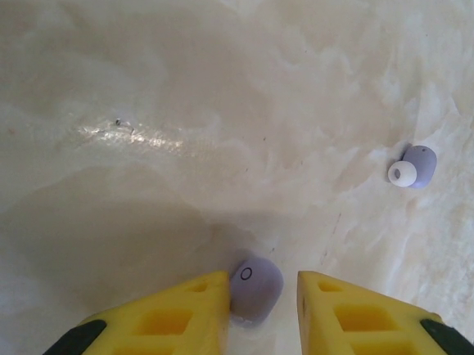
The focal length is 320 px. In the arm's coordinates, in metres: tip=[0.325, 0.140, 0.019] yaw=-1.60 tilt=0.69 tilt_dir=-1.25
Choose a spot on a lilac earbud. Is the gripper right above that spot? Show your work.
Lilac earbud: pixel (413, 172)
Going straight down, the gripper lands at: (254, 279)
Gap right in the picture ≈ 0.094 m
Gap up in the picture ≈ 0.019 m
Picture right, in the arm's axes = (cos(yaw), sin(yaw)) = (cos(-1.60), sin(-1.60)) = (-0.029, -1.000)
Picture up, in the arm's axes = (-sin(yaw), cos(yaw)) = (1.000, -0.029)
Move = gap right × picture right + gap up × picture up = 0.094 × (-0.029, -1.000) + 0.019 × (1.000, -0.029) = (0.016, -0.095) m
Goal = tip + move = (0.325, 0.140) + (0.016, -0.095) = (0.341, 0.045) m
Length of the move = √(0.016² + (-0.095)²) = 0.096 m
Lined up (within 0.02 m)? 0.096 ≥ 0.02, so no
